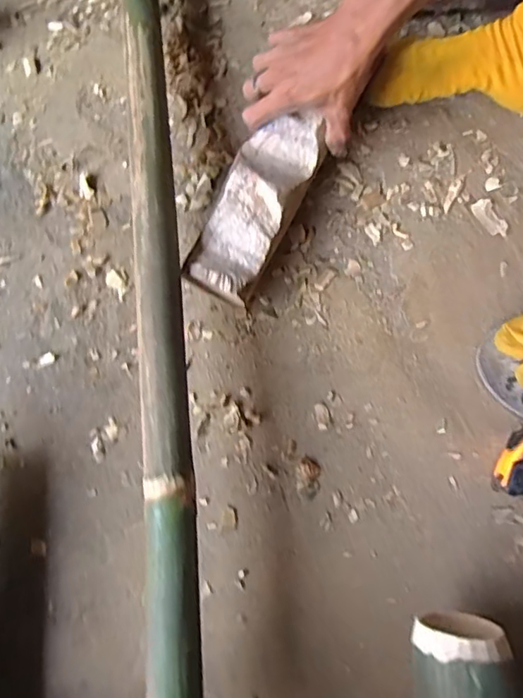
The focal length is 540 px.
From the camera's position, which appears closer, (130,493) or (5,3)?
(130,493)

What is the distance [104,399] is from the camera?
50.0 cm

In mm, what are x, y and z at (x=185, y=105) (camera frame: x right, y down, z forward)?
(-82, -260, 533)

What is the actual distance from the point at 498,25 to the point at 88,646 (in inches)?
24.89

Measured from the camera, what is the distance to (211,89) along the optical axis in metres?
0.538

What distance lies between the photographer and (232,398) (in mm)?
505

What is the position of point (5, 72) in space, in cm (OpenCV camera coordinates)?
(-28.6, -30.8, 53.9)

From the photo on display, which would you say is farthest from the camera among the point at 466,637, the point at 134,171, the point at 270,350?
the point at 270,350

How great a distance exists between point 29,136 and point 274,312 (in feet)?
1.045

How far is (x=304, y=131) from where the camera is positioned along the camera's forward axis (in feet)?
1.552

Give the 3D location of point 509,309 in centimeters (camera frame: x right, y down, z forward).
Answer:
(22.5, -4.3, 51.6)

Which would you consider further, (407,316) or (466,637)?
(407,316)

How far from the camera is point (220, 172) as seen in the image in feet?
1.738

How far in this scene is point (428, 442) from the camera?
506 mm

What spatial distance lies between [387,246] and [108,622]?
395mm

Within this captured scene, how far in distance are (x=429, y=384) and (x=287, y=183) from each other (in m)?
0.219

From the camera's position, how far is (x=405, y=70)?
1.645 feet

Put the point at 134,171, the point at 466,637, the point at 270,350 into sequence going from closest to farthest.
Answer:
the point at 466,637, the point at 134,171, the point at 270,350

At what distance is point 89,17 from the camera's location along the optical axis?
1.781ft

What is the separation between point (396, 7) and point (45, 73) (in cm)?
38.4

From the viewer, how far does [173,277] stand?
0.449 meters

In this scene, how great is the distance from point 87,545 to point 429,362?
0.331 metres

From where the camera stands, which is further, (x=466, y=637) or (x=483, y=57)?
(x=483, y=57)
